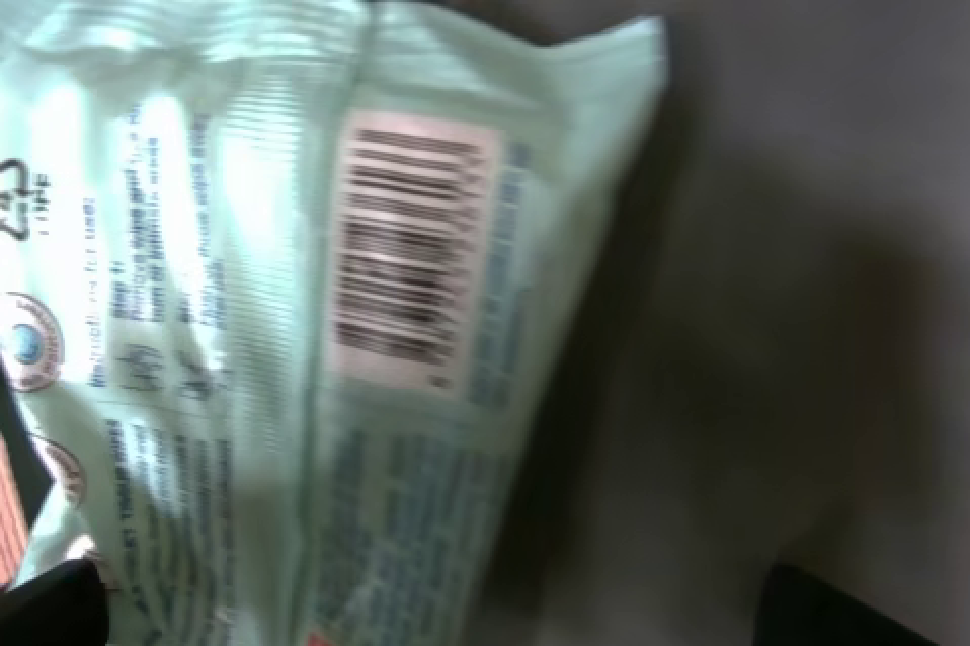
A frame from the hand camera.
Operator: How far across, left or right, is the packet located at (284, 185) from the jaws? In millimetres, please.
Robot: 14mm left
